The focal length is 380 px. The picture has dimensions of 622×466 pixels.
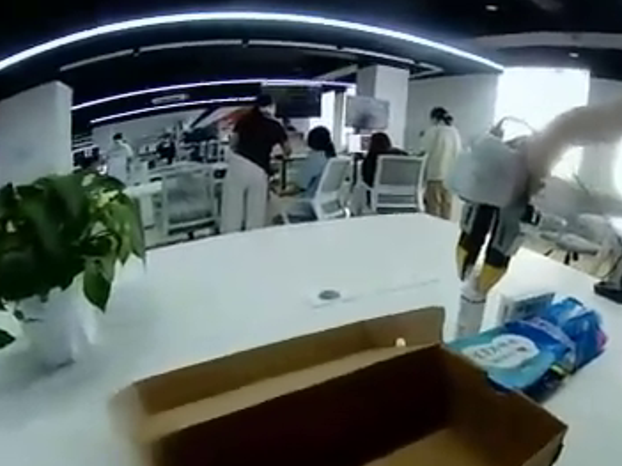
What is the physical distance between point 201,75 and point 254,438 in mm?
6509

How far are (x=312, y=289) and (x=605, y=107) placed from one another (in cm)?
56.4

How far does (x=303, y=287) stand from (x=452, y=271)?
33.0 cm

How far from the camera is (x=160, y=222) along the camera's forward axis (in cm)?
309.2

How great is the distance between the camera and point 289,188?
10.113 feet

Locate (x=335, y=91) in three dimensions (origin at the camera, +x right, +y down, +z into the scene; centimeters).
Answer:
(31.4, -259.7, 645.9)

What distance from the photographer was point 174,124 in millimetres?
6027

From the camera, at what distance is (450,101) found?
553.8cm

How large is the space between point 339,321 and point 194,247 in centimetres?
62.2

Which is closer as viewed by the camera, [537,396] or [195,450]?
[195,450]

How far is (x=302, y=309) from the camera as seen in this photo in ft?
2.041

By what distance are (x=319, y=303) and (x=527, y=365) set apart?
14.42 inches

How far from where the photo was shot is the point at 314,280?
74.4cm

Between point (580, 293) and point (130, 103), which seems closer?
point (580, 293)

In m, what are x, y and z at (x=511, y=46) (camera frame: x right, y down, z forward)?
(2.366, -2.703, 4.068)

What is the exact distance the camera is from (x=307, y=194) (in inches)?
113.71

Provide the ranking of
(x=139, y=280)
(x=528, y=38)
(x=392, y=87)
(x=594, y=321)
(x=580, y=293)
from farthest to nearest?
1. (x=392, y=87)
2. (x=528, y=38)
3. (x=139, y=280)
4. (x=580, y=293)
5. (x=594, y=321)

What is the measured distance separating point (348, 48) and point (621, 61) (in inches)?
144.43

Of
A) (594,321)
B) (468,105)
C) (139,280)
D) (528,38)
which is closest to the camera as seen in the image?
(594,321)

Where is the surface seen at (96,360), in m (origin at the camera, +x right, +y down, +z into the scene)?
(-0.348, 0.165, 0.497)

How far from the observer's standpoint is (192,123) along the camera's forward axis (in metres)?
6.102

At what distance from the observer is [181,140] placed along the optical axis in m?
5.978

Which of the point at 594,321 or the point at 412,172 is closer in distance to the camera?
the point at 594,321
